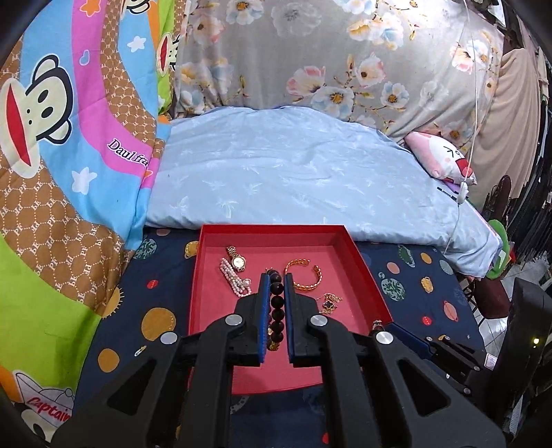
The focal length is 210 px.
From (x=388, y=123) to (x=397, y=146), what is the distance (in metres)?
0.137

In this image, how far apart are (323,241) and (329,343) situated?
315 millimetres

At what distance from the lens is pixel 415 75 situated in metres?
0.713

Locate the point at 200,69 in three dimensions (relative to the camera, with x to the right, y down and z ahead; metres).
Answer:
(-0.357, -0.728, 0.753)

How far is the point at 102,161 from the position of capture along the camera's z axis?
305 millimetres

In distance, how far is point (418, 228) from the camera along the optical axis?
0.422 meters

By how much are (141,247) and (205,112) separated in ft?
2.647

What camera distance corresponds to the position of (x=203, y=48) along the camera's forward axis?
2.220 ft

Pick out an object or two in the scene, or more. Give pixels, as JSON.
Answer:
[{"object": "bead bracelet", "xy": [277, 310]}]

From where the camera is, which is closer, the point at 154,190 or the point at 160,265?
the point at 160,265

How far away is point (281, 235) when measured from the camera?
34.7cm

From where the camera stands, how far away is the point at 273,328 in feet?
0.369

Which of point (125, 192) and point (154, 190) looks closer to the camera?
point (125, 192)

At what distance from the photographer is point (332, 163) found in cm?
61.0

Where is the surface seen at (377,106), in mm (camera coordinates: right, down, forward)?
(528, -613, 894)

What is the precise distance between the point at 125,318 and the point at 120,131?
0.411 meters

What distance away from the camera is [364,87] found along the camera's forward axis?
82.4 cm

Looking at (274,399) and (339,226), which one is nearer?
(274,399)
